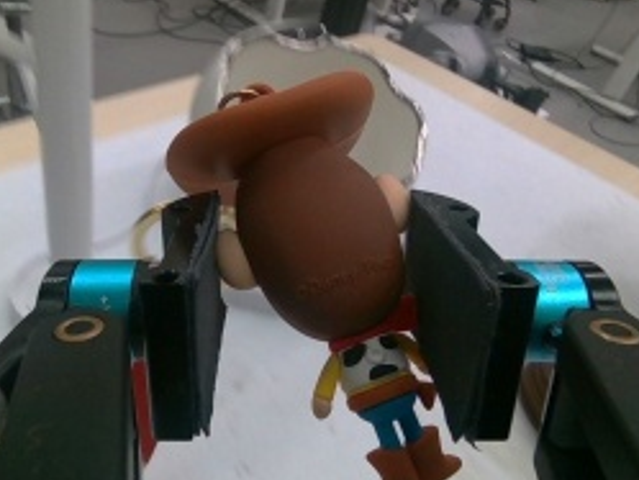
Q: Report the point-to-point distance between the spot at pixel <511, 322> and the cowboy doll at <324, 245>.
[A] 1.3 centimetres [B] 3.3 centimetres [C] 2.0 centimetres
A: [B] 3.3 centimetres
Q: Tell me if the cowboy doll at <324, 245> is beyond 20 centimetres from the camera.
[A] No [B] Yes
A: [A] No
Q: depth from camera for the spot at pixel <44, 88>
[A] 11.8 centimetres [B] 19.0 centimetres
A: [B] 19.0 centimetres
Q: How far is the spot at pixel <221, 252> from me, looking through this camera?
[A] 17.9 centimetres [B] 10.4 centimetres
A: [B] 10.4 centimetres
